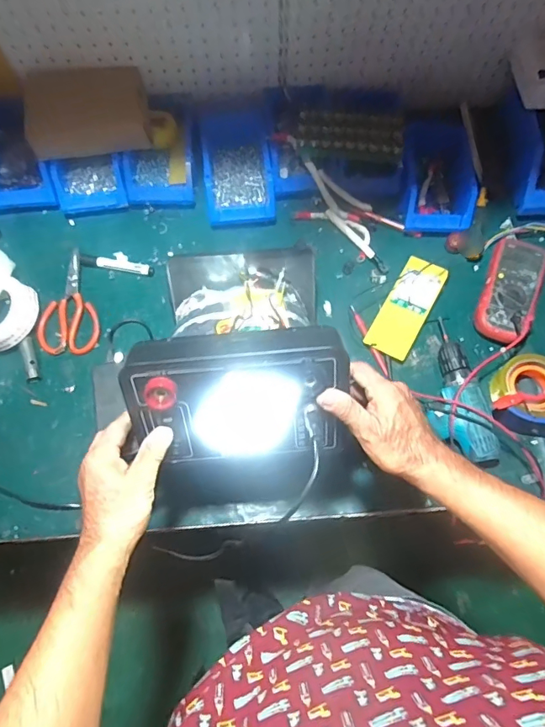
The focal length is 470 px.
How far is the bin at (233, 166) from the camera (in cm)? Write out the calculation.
Endpoints: (233, 109), (242, 225)
True span ≈ 20.6 cm
Span in pixels = √((242 - 233)² + (225 - 109)²) = 116 px
Depth = focal length × true span / span in pixels = 470 × 20.6 / 116 = 83.5 cm
